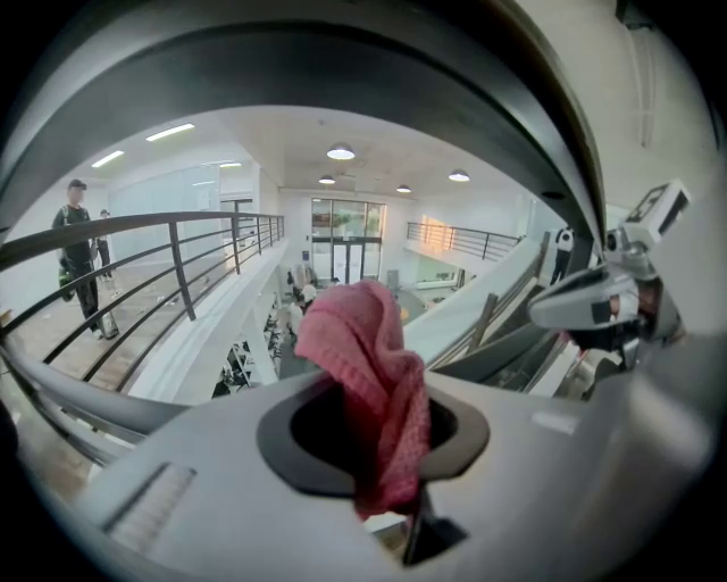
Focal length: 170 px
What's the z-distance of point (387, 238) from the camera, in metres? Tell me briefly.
About 8.3 meters from the camera.
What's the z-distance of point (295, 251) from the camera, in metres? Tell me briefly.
About 7.0 meters from the camera.
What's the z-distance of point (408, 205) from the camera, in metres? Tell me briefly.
About 8.0 meters from the camera.
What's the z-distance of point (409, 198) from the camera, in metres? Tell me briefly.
About 7.7 meters from the camera.
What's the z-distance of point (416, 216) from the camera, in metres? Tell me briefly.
About 7.8 meters from the camera.
